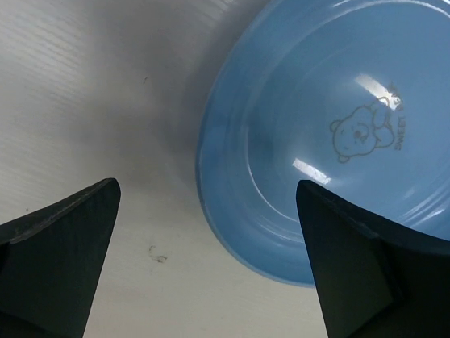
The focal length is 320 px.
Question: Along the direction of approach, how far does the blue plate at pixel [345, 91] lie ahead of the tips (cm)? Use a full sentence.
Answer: Along where the gripper points, the separation between its tips and the blue plate is 4.9 centimeters.

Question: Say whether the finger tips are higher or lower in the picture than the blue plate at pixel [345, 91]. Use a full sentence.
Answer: The finger tips are lower in the picture.

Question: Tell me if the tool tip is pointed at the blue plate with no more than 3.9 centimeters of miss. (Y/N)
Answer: N.

